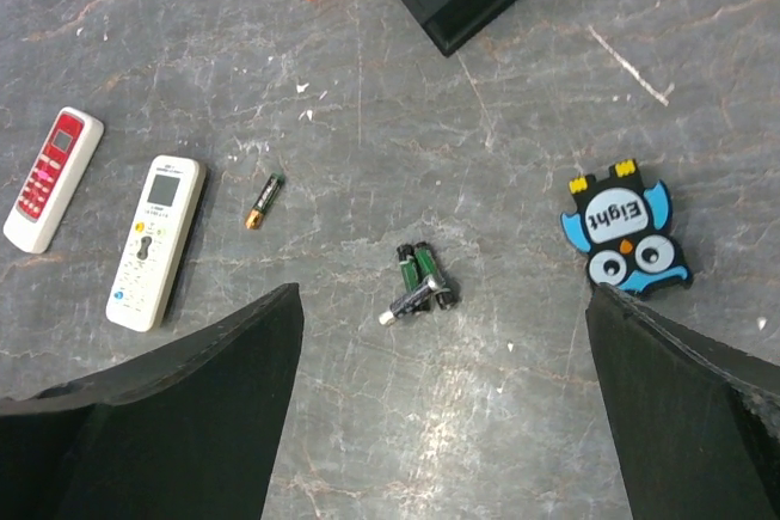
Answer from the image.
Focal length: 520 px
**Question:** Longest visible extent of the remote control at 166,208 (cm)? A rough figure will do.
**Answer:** 13

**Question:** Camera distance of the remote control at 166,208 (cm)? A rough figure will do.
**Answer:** 38

